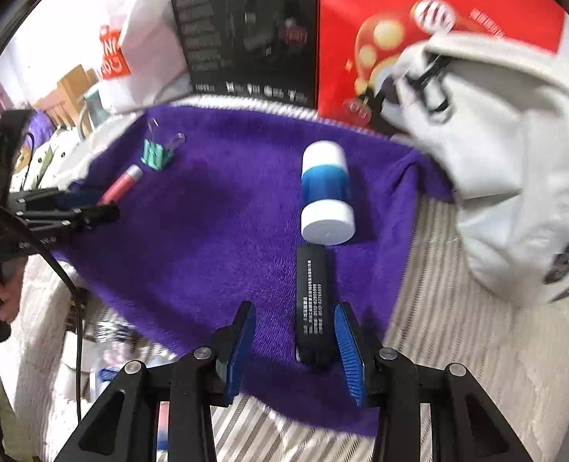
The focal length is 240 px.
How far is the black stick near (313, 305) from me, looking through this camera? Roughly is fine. It's roughly 14 cm from the lens.
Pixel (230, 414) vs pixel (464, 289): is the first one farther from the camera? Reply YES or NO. NO
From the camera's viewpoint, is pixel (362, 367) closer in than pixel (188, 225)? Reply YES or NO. YES
